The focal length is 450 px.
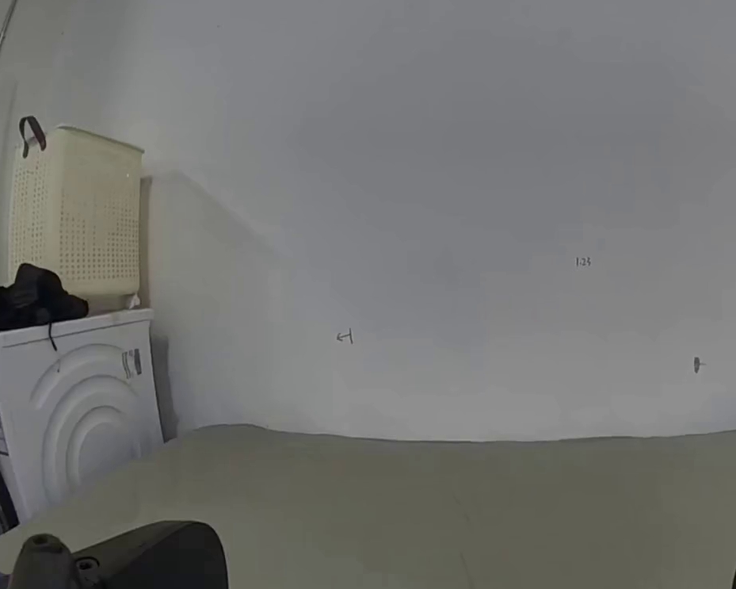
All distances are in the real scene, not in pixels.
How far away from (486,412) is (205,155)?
1.153 meters

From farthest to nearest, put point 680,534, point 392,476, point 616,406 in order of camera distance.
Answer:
point 616,406
point 392,476
point 680,534

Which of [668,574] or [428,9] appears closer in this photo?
[668,574]

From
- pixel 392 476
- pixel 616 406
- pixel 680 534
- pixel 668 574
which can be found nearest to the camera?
pixel 668 574

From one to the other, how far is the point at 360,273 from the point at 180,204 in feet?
2.177

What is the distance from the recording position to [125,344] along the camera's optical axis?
3.836 ft

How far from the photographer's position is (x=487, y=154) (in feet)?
3.689

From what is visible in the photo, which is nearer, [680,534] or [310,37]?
[680,534]

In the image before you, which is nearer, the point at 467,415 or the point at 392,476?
the point at 392,476

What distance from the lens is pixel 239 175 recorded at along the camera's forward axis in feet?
4.365

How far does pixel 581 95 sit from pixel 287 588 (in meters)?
1.275

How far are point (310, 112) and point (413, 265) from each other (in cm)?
55.0

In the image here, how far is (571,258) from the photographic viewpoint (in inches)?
42.11

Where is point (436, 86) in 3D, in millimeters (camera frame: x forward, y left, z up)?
(1159, -164, 577)

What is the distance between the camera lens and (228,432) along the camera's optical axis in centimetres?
123.3

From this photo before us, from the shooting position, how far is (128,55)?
4.874 feet

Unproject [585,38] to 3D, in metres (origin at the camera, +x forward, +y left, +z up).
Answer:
(1.036, -0.566, 0.744)

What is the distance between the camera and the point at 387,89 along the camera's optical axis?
1.198 meters

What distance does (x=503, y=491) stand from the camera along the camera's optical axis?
0.784 metres

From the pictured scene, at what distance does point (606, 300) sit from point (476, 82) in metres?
0.696

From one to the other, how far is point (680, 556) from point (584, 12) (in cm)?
135.6

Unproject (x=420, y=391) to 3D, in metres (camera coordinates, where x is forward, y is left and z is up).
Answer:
(1.190, -0.137, -0.261)

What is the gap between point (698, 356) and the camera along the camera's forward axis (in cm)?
97.4
